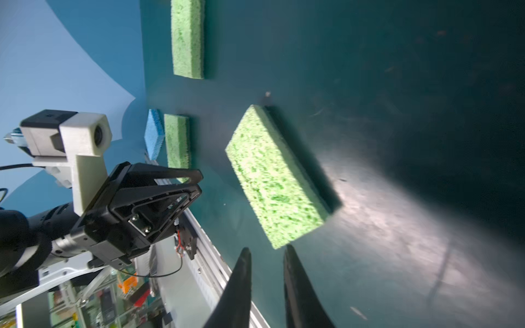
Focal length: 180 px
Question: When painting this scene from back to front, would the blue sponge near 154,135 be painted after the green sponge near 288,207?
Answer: No

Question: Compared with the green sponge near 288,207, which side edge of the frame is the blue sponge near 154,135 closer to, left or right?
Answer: Left

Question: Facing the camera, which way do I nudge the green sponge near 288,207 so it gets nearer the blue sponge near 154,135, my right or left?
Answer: Right

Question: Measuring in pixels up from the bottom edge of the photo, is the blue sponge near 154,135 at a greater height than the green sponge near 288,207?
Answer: Yes

